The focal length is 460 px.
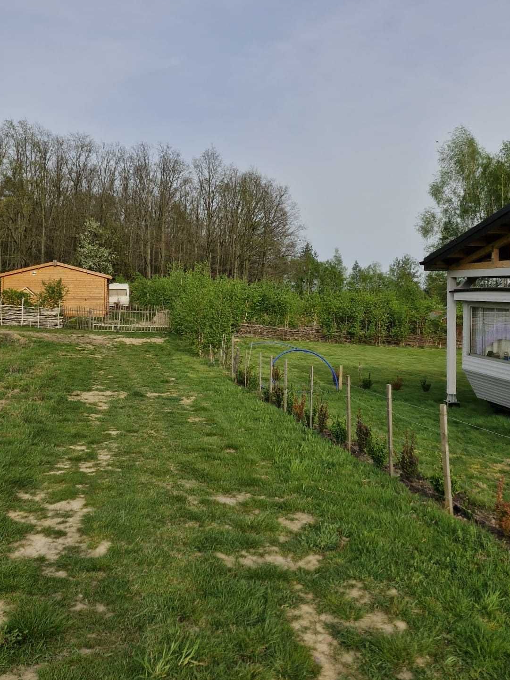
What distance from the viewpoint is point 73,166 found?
52130 mm

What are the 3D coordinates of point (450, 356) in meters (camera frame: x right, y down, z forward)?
(5.19, 0.37, 12.05)

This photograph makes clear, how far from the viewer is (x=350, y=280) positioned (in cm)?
4620

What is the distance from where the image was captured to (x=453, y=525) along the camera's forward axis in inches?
190

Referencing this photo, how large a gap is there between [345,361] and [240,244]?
33643 millimetres

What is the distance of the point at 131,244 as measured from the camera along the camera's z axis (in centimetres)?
5380

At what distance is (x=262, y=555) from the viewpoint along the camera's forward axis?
172 inches

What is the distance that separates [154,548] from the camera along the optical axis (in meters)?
4.36

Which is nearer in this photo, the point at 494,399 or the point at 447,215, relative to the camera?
the point at 494,399

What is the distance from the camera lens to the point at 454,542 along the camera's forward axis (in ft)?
14.9

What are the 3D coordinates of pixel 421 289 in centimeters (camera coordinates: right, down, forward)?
(1542, -485, 4155)

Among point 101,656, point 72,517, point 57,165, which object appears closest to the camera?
point 101,656

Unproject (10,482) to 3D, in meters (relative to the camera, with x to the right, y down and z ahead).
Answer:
(-2.84, 1.61, 5.71)

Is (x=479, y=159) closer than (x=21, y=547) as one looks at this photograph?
No

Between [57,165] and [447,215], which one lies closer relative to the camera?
[447,215]

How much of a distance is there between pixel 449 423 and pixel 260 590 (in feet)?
23.9

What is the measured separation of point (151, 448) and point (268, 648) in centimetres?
446

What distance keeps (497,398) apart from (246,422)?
21.0ft

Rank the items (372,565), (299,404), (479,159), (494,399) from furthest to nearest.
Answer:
(479,159) > (494,399) > (299,404) > (372,565)

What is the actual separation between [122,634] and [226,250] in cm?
5156

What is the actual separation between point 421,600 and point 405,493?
205cm

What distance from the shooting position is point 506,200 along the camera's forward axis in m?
28.6

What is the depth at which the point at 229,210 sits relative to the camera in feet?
173
